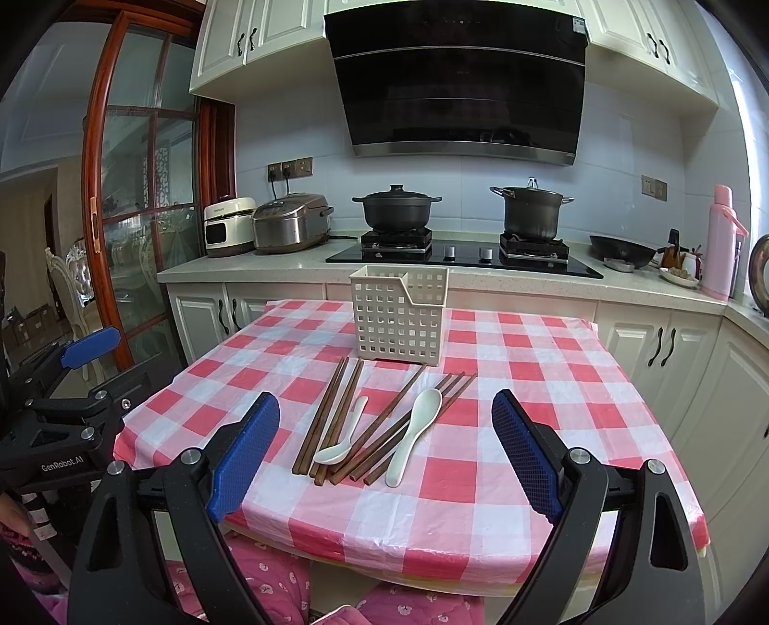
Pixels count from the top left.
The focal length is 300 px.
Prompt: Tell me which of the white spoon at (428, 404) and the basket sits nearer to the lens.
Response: The white spoon

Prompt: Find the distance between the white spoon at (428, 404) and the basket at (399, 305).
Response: 16.1 cm

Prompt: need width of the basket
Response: 14.1 cm

